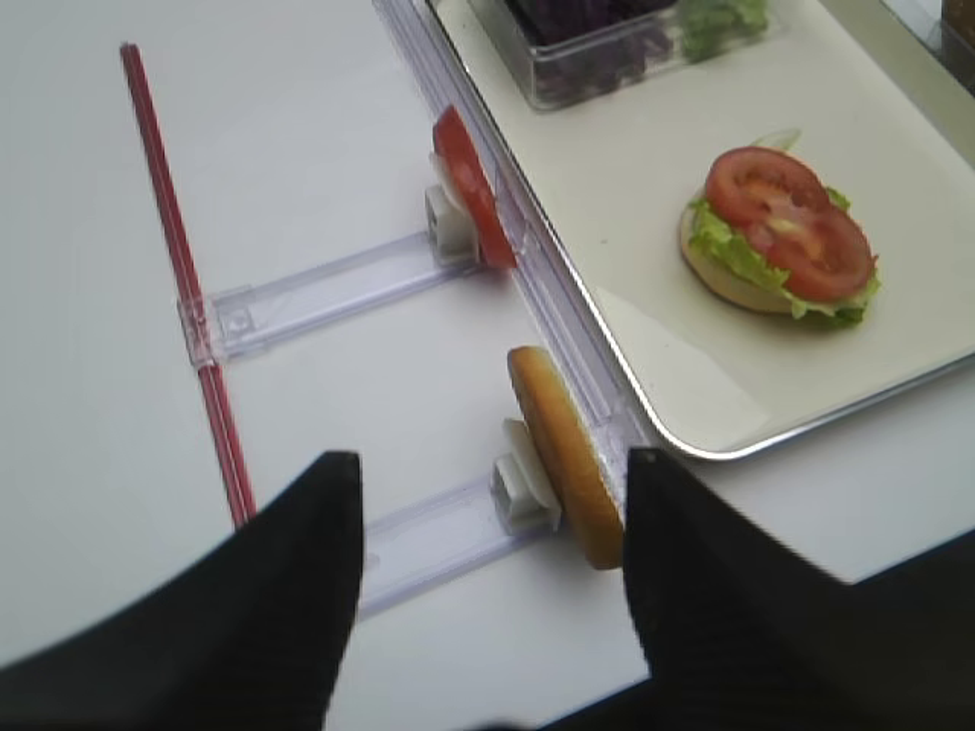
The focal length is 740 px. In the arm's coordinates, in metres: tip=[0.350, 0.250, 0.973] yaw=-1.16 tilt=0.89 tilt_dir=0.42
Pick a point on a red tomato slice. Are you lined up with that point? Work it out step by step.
Red tomato slice: at (451, 140)
Where the gripper would land if it went straight down: (494, 655)
Gap right in the picture ≈ -0.016 m
Gap up in the picture ≈ 0.218 m
Picture right, in the arm's axes = (cos(yaw), sin(yaw)) = (cos(-1.16), sin(-1.16)) = (0.399, -0.917)
Picture up, in the arm's axes = (-sin(yaw), cos(yaw)) = (0.917, 0.399)
Move = gap right * picture right + gap up * picture up = -0.016 * (0.399, -0.917) + 0.218 * (0.917, 0.399) = (0.194, 0.102) m
New position = tip + move = (0.350, 0.250) + (0.194, 0.102) = (0.544, 0.352) m
Length of the move = sqrt(0.194^2 + 0.102^2) = 0.219 m
Lined up (within 0.02 m)? 0.219 >= 0.02, so no
